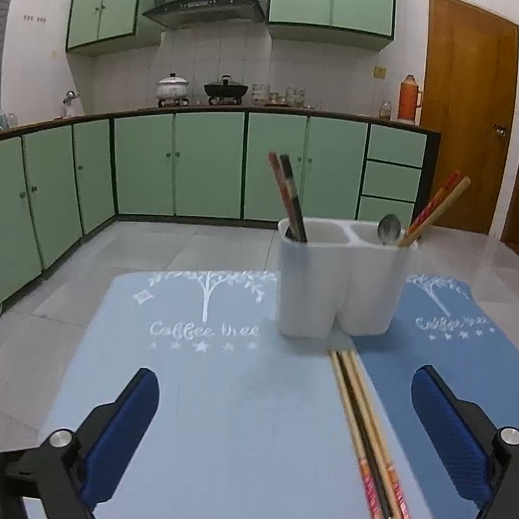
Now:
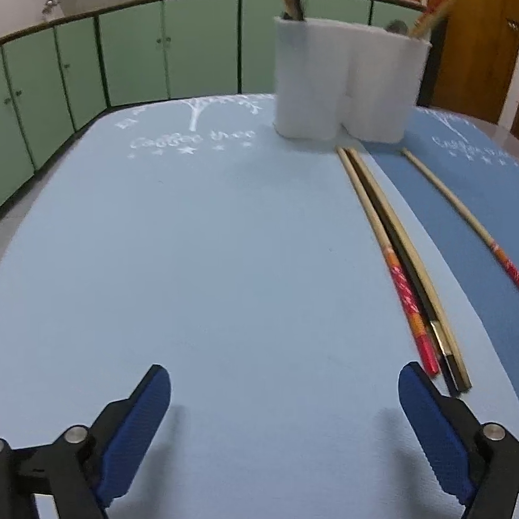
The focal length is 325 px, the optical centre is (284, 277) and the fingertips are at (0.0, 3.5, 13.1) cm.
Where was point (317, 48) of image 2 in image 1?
[317, 265]
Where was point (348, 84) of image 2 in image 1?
[343, 290]
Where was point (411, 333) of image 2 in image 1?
out of view
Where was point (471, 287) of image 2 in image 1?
[427, 486]
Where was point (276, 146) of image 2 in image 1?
[277, 348]
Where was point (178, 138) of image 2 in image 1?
[193, 330]
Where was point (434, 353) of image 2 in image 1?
out of view
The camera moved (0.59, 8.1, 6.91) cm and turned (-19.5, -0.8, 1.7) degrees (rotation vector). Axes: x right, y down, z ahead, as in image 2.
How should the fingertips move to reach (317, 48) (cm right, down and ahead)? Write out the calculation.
Match in image 1: (317, 265)
Lens distortion: too large to triangulate
Estimated depth ≈ 23.1 cm
Right of the camera ≈ 2.8 cm
Down from the camera ≈ -19.9 cm
From the fingertips = (right, down, depth) − fingertips = (2.8, -19.9, 23.1) − (0.0, 3.5, 13.1) = (2.8, -23.4, 10.0) cm
Is that point where the fingertips would close? no
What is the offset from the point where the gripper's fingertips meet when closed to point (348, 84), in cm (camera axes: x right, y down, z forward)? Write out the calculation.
Match in image 1: (343, 290)
Lens distortion: too large to triangulate
Estimated depth ≈ 27.1 cm
Right of the camera ≈ 6.2 cm
Down from the camera ≈ -18.7 cm
From the fingertips = (right, down, depth) − fingertips = (6.2, -18.7, 27.1) − (0.0, 3.5, 13.1) = (6.2, -22.2, 14.0) cm
Is that point where the fingertips would close? no
